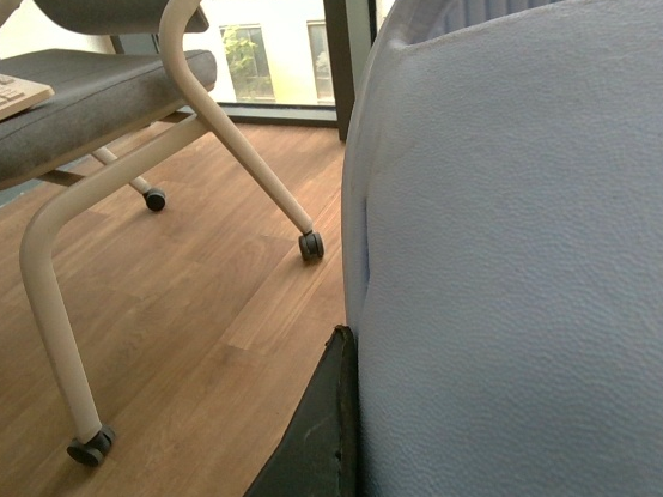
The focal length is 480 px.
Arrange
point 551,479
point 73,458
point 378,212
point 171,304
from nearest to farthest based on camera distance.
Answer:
1. point 551,479
2. point 378,212
3. point 73,458
4. point 171,304

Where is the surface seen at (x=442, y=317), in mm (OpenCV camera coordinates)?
(16, 10, 68)

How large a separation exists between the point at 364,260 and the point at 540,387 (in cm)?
3.5

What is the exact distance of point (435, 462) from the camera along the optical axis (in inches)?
2.55

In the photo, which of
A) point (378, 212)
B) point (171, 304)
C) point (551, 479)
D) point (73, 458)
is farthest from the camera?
point (171, 304)

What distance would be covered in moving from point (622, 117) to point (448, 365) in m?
0.04

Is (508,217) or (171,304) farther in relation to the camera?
(171,304)

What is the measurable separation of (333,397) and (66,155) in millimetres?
624

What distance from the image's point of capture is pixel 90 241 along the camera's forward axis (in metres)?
1.16

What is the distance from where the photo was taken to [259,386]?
0.74 metres

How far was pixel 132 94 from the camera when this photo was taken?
24.66 inches

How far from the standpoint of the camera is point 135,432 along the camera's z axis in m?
0.71

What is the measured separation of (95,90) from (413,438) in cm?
66.2

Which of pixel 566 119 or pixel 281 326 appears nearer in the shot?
pixel 566 119

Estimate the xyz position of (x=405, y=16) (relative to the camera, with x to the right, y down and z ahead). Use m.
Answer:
(0.014, -0.045, 0.093)

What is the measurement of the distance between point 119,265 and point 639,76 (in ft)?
3.67

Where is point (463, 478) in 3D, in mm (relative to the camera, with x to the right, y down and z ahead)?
(17, 30, 63)

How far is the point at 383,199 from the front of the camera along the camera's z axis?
8.0 centimetres

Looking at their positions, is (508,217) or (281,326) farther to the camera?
(281,326)

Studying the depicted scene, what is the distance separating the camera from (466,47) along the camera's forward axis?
0.08m

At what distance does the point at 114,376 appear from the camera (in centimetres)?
79.6

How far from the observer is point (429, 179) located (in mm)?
73

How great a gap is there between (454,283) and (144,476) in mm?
722
